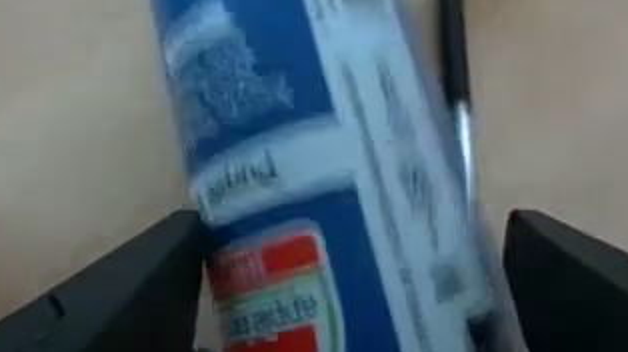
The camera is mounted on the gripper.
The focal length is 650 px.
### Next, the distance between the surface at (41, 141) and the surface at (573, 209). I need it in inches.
4.7 inches

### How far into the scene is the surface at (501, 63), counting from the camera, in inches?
5.9 inches

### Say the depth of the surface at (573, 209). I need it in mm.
142 millimetres

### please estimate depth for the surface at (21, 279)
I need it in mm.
142 millimetres

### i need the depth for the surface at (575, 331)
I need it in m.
0.088 metres

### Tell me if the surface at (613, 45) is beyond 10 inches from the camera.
no

